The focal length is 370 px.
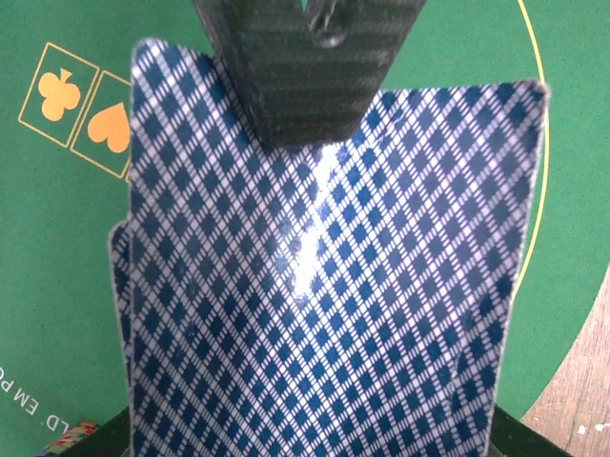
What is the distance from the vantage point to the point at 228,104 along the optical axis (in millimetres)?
54

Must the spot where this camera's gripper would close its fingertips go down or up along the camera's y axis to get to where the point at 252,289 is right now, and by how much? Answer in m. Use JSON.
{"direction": "up", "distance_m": 0.026}

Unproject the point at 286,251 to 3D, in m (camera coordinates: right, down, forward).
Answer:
(-0.003, 0.003, 0.057)

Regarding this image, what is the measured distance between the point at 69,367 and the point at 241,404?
0.25 m

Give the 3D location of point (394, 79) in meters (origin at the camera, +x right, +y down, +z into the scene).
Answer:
(0.046, -0.082, 0.200)

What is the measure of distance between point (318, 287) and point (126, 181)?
21.3cm

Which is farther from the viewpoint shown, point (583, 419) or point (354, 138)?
point (583, 419)

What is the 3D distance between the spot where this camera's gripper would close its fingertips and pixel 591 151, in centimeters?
18.1

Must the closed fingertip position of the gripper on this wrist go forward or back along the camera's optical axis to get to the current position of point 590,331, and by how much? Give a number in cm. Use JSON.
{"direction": "forward", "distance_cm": 9.3}

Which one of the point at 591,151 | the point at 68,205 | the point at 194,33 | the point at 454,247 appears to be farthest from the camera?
the point at 68,205

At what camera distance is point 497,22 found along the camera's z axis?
7.44 inches

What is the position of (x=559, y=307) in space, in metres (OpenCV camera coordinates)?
(0.127, 0.038, 0.188)

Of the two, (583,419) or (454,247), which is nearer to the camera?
(454,247)

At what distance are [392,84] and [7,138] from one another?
0.25 m

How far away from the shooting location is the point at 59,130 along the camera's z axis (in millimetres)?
240

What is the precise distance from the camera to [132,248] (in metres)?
0.05

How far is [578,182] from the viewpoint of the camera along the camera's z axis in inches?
7.27

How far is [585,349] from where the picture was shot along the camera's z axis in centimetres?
18.9

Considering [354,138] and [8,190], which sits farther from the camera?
[8,190]

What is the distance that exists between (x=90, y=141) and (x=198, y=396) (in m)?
0.23

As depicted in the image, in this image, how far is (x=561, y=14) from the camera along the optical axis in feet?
0.60

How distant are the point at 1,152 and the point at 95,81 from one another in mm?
85

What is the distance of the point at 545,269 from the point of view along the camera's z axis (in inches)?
7.43

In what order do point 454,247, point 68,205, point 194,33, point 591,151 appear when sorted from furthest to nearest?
point 68,205
point 194,33
point 591,151
point 454,247

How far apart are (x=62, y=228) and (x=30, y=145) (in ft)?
0.20

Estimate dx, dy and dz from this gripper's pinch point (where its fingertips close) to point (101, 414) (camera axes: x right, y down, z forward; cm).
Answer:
(-13.6, 8.5, 14.6)

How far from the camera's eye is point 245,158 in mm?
56
